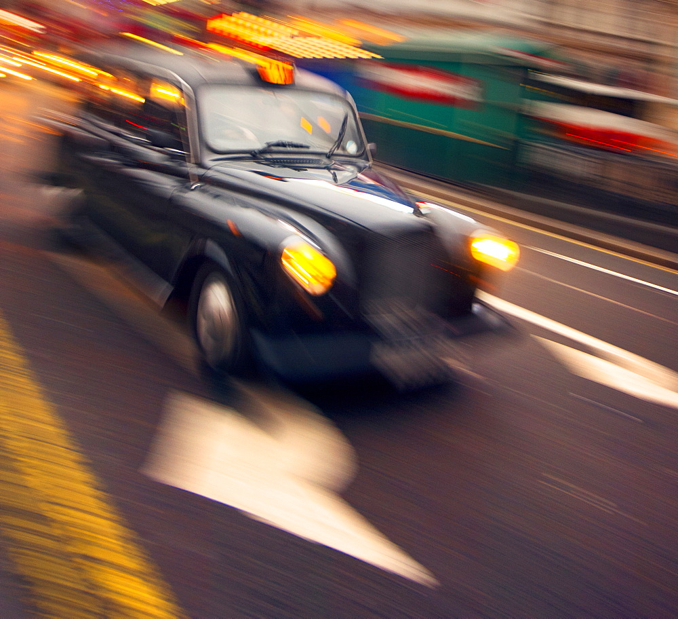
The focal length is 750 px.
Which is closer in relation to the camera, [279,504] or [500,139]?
[279,504]

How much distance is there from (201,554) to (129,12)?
23015mm

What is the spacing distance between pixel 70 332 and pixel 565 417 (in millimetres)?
2830

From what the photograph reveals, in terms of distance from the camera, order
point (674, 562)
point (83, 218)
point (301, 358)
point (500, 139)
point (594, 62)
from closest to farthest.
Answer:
1. point (674, 562)
2. point (301, 358)
3. point (83, 218)
4. point (500, 139)
5. point (594, 62)

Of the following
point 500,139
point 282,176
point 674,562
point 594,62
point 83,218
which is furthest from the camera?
point 594,62

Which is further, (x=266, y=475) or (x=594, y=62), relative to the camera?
(x=594, y=62)

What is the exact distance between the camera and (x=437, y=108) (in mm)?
12070

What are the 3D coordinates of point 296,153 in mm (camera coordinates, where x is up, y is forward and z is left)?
(986, 4723, 267)

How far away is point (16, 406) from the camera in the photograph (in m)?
3.41

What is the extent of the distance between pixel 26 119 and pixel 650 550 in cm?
1229

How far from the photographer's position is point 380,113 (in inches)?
517

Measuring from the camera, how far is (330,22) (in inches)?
1014

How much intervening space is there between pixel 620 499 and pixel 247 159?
9.10 ft

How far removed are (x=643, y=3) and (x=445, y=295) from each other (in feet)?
63.0

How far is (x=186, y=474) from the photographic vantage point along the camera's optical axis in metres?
3.05

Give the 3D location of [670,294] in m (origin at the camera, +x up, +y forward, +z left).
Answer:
(0.14, 7.29, -3.23)

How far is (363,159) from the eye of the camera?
5.22m

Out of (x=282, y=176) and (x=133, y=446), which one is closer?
(x=133, y=446)

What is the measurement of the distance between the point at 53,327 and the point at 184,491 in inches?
74.3

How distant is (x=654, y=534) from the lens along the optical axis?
3023 mm

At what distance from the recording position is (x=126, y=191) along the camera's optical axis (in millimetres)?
4809

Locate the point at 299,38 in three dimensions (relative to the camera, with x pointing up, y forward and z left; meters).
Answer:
(5.58, 15.42, 0.82)

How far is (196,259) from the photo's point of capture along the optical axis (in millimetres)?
4086
